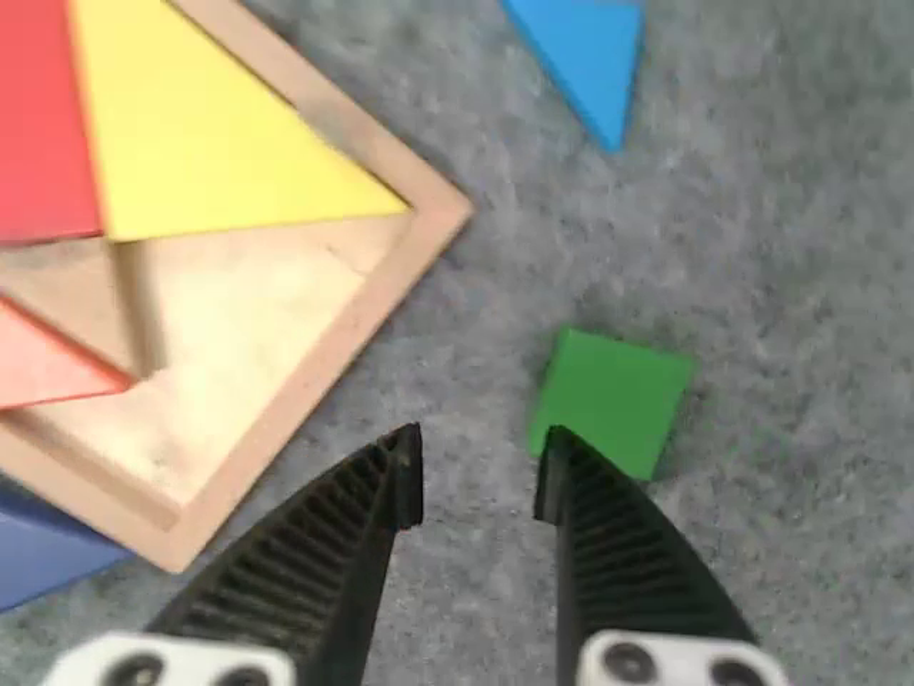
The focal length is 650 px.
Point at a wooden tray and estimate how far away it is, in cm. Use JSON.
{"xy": [430, 236], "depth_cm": 16.1}
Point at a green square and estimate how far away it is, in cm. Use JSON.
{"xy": [613, 399], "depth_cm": 17.0}
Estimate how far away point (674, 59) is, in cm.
16.3
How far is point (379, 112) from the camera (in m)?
0.160
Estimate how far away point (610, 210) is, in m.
0.169
